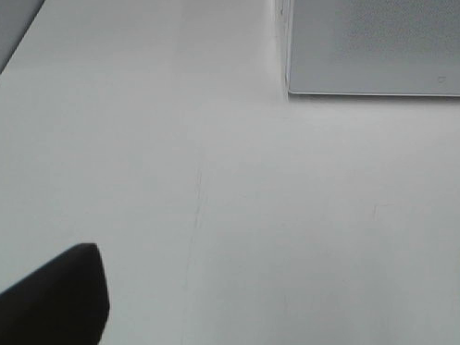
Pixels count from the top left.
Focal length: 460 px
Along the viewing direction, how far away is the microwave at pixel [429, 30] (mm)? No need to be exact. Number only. 467
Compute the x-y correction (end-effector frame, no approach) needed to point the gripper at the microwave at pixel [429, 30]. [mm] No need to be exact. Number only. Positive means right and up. 149, 27
